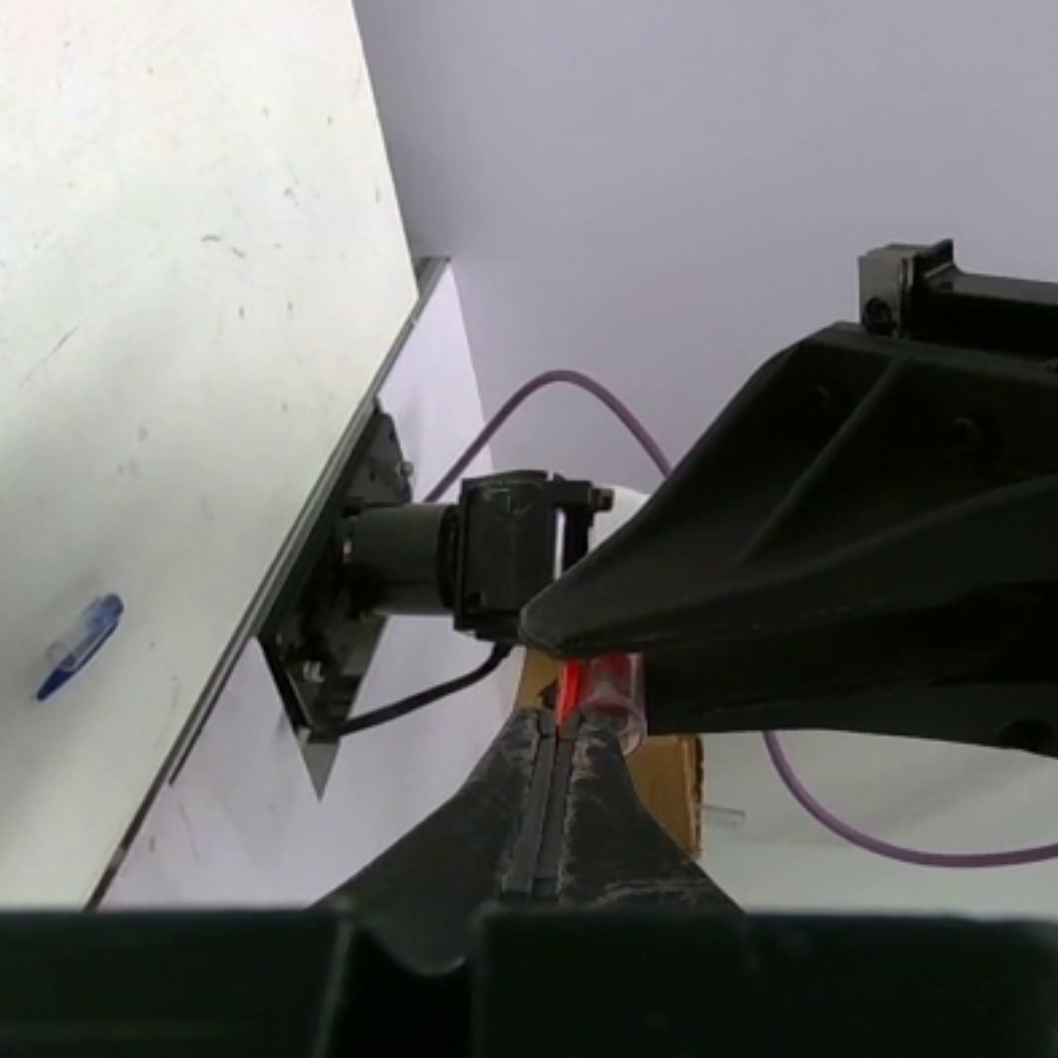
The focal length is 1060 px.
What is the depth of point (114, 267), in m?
0.381
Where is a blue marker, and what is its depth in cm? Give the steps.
Position in the image: (73, 648)
Endpoints: (40, 685), (119, 600)
Size in pixels = sqrt((119 - 40)**2 + (685 - 600)**2) = 116 px
Real size ~ 4.2 cm
Distance from the camera = focal length * real size / size in pixels = 1060 * 4.2 / 116 = 38.4 cm
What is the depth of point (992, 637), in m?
0.170
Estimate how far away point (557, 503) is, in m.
0.528
